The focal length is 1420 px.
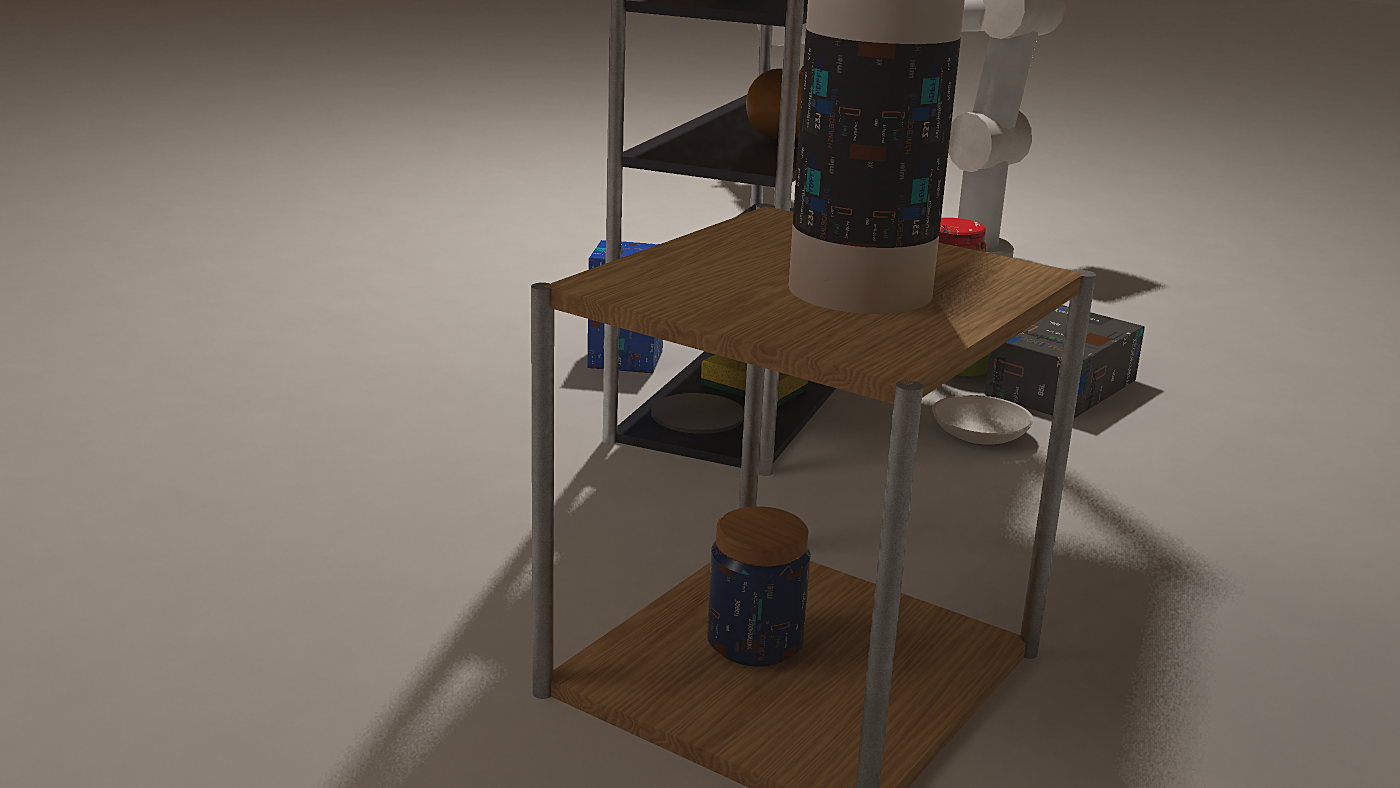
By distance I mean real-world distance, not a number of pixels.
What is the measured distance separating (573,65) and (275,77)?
676 mm

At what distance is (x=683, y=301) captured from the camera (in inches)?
32.88

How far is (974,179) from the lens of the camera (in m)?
1.85

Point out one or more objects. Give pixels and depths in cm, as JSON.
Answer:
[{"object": "bowl", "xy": [982, 418], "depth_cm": 142.2}, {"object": "box", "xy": [1039, 360], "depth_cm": 144.2}]

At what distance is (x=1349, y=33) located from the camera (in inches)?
173.91

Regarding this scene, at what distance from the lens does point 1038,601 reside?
100.7cm

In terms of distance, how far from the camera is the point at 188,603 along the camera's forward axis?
104.7 cm

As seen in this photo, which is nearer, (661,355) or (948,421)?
(948,421)

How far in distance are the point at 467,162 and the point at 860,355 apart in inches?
67.14

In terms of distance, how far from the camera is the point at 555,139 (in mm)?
2551

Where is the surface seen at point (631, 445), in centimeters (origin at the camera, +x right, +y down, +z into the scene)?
(-6.5, 4.9, 133.9)

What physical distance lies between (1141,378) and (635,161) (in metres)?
0.66

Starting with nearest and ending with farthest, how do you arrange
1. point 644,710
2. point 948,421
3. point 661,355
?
point 644,710
point 948,421
point 661,355

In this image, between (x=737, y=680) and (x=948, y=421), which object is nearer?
(x=737, y=680)

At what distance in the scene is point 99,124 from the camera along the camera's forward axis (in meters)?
2.51

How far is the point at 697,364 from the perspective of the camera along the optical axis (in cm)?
151.7

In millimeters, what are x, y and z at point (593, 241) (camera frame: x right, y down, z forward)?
(-147, -211, 1963)

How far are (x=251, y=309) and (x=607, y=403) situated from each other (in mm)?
551
